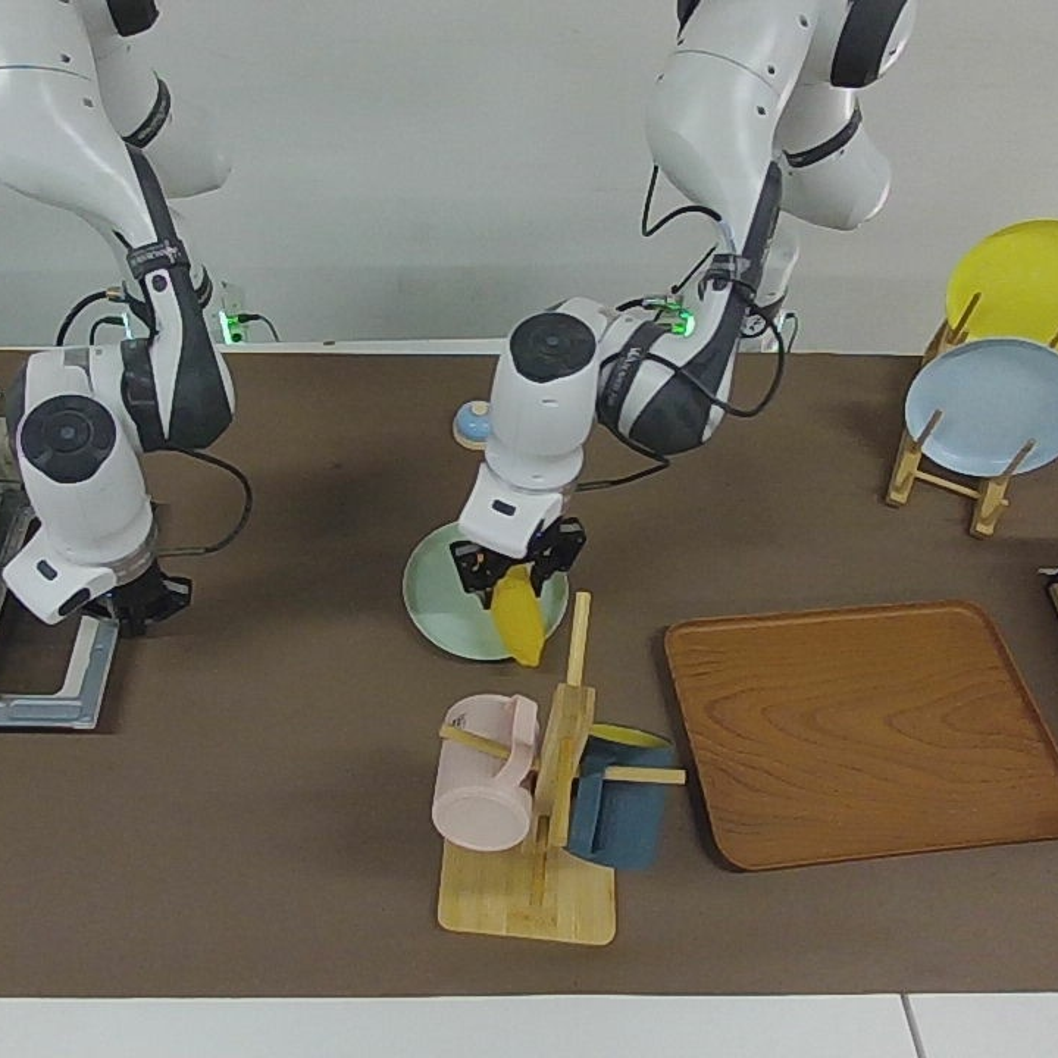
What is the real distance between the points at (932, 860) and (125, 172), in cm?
95.0
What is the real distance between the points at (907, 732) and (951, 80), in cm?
128.0
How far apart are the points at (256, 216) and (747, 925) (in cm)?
150.5
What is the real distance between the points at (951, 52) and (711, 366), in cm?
125.7
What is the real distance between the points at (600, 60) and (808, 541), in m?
0.96
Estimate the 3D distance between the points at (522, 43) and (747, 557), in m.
0.99
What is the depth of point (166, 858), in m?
0.85
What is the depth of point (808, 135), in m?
1.03
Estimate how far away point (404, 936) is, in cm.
81.1
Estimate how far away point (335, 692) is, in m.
0.95
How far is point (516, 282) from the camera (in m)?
1.94
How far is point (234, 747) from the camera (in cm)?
91.5
